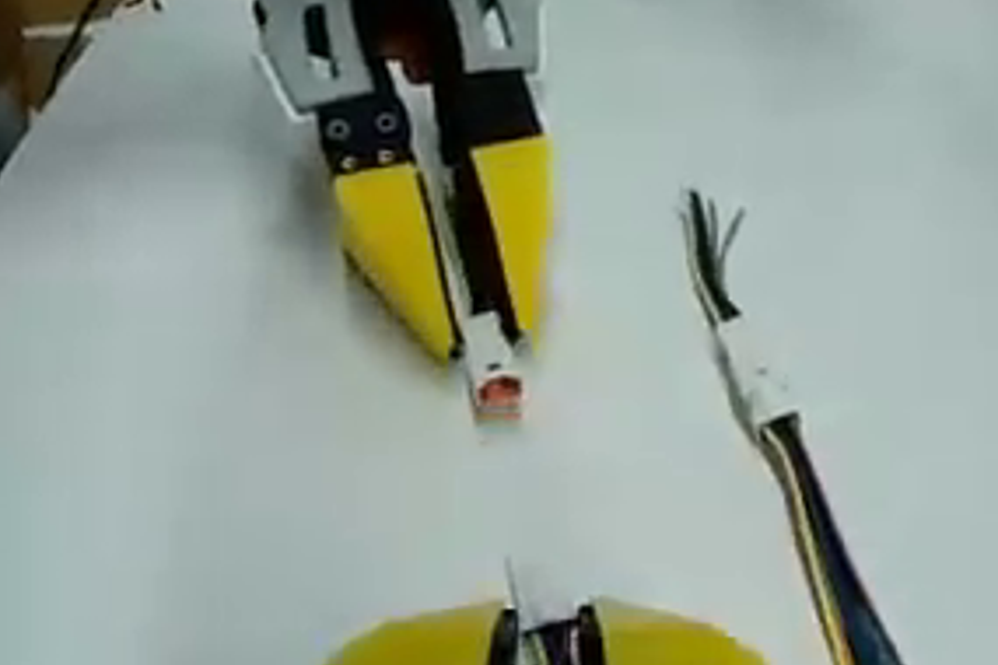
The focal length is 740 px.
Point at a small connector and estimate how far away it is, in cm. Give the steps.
Position in the image: (491, 376)
Endpoints: (479, 317), (502, 419)
Size in the image = √((502 − 479)² + (419 − 317)²) = 105 px
Physical size ≈ 2.5 cm
Distance = focal length × physical size / size in the image = 740 × 2.5 / 105 = 17.6 cm
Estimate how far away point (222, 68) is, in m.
0.35
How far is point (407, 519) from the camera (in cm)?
15.0
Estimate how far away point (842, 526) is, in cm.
14.6
